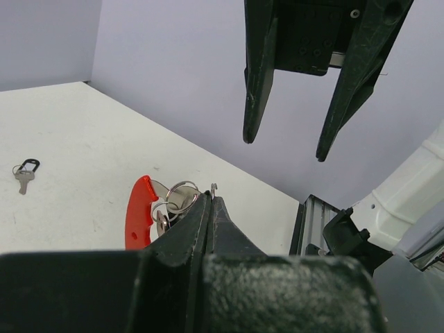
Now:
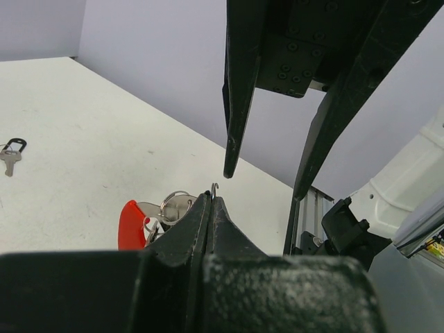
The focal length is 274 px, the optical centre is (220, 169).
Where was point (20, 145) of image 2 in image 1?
[34, 165]
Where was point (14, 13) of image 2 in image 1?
[33, 45]
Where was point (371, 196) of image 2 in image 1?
[372, 206]
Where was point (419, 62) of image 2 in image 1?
[418, 72]
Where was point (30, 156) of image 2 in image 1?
[43, 175]
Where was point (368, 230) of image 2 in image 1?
[369, 240]
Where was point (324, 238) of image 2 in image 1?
[327, 249]
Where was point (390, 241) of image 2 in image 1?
[391, 254]
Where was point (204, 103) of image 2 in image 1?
[209, 120]
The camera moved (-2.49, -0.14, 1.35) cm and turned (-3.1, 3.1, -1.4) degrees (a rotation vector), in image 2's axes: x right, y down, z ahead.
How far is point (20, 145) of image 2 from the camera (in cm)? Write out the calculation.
In image 1: (34, 165)
Lens distortion: small
Without the rotation = (34, 165) rotated by (3.1, -3.1, 1.4) degrees = (11, 145)
Parallax in x = 11 − 20 = -9 px, too small to triangulate
Estimated depth ≈ 41.9 cm
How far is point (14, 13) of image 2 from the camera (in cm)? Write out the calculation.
In image 1: (33, 45)
Lens distortion: small
Without the rotation = (33, 45) rotated by (3.1, -3.1, 1.4) degrees = (8, 16)
Parallax in x = 8 − 14 = -6 px, too small to triangulate
Estimated depth ≈ 57.1 cm
